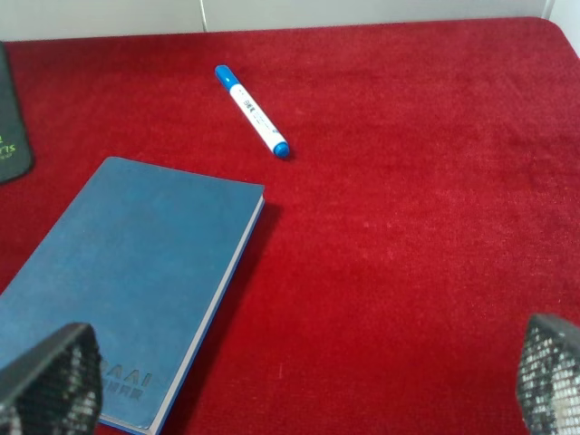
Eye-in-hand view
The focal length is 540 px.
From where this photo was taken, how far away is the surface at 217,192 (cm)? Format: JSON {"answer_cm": 46.1}
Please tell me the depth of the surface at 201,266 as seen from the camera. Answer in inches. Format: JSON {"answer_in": 16.3}
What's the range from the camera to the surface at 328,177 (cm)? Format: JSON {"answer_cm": 49.4}
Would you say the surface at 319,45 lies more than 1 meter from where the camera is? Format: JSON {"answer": false}
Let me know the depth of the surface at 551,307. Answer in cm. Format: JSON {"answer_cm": 40.2}
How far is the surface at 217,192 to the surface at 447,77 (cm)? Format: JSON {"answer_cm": 28.7}
